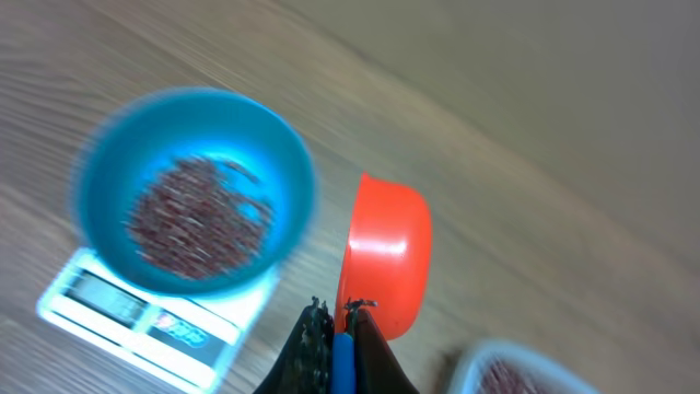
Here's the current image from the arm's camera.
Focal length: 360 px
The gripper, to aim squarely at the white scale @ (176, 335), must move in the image down.
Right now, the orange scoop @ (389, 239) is 1.4 inches from the gripper tips.
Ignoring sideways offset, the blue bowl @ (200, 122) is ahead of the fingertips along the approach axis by 9.4 inches.
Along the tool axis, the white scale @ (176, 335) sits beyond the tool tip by 5.8 inches.
